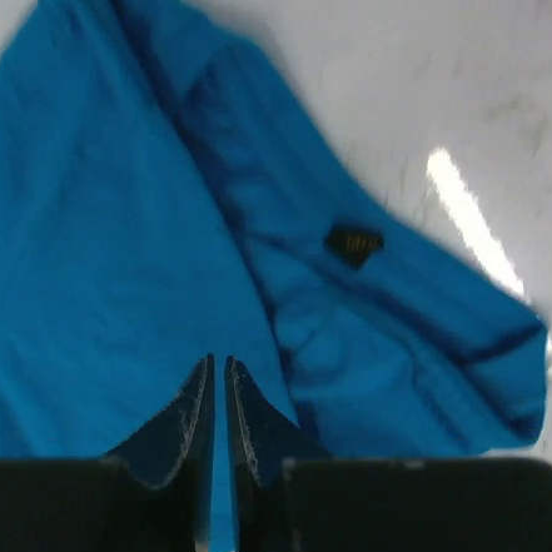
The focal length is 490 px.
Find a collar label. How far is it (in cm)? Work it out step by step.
Position in the image: (353, 242)
Edge pixels: (334, 226), (372, 255)
Size in the image = sqrt((372 - 334)**2 + (255 - 226)**2) = 48 px
True size ~ 1.7 cm
Distance = focal length * true size / size in the image = 490 * 1.7 / 48 = 17.4 cm
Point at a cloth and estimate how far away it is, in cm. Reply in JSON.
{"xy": [79, 250], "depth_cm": 21.5}
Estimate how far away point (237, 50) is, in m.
0.17
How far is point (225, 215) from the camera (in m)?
0.19
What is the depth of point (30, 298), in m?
0.23
